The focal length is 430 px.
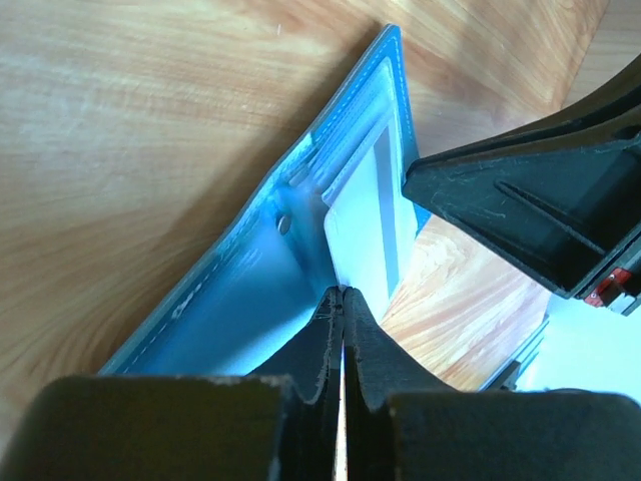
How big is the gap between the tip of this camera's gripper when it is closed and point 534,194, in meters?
0.09

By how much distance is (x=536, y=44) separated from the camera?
282 millimetres

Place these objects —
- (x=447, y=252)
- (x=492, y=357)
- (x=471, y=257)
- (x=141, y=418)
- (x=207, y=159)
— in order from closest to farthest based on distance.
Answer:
(x=141, y=418) < (x=207, y=159) < (x=447, y=252) < (x=471, y=257) < (x=492, y=357)

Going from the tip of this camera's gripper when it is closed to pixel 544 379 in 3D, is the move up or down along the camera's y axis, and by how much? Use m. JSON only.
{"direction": "down", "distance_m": 0.229}

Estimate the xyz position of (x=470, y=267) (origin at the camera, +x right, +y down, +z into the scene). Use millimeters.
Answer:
(110, 20, 311)

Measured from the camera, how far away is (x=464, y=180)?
168 mm

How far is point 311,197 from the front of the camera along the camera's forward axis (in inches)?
5.67

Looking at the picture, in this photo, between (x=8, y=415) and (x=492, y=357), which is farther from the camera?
(x=492, y=357)

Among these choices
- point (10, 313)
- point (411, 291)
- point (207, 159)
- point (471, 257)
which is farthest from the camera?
point (471, 257)

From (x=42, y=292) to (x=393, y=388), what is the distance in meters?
0.07

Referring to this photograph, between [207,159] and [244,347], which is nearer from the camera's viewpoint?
[207,159]

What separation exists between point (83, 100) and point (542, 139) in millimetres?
149

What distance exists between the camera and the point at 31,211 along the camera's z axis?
0.09 meters

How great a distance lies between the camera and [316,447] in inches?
1.98

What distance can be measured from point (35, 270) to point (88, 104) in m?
0.04

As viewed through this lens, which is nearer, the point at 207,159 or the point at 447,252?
the point at 207,159

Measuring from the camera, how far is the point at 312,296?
0.16 metres

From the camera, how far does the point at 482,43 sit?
219mm

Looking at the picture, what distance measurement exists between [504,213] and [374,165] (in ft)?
0.19

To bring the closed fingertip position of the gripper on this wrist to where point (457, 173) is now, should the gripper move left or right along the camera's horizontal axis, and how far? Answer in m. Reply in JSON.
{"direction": "right", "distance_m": 0.046}

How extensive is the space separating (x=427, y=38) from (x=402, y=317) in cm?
14.2

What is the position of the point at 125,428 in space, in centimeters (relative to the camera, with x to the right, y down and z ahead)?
(-1.4, 1.3, 3.1)

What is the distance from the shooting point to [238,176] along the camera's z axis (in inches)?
4.91

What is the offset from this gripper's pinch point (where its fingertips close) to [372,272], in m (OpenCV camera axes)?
(0.015, -0.005, 0.036)

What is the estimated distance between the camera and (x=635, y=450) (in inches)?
1.11

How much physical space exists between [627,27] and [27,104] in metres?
0.48

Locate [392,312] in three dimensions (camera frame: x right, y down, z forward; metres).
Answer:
(0.039, 0.038, 0.230)
